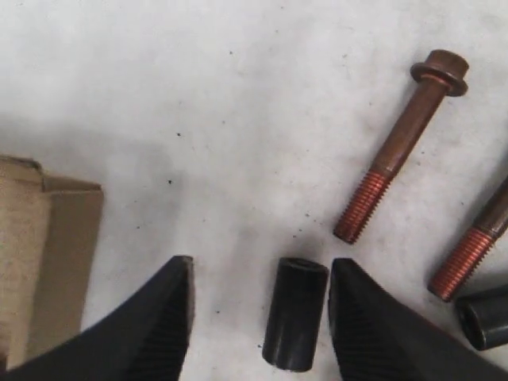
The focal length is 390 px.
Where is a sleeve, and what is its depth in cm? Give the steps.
Pixel: (295, 313)
Edge pixels: (270, 310), (320, 319)
Apparent span = √((320 - 270)² + (319 - 310)²) = 51 px
Physical span ≈ 1.7 cm
Distance = focal length · physical span / apparent span = 390 · 1.7 / 51 = 13.0 cm
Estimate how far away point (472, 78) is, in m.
0.149
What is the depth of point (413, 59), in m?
0.150
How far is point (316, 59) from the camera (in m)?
0.151
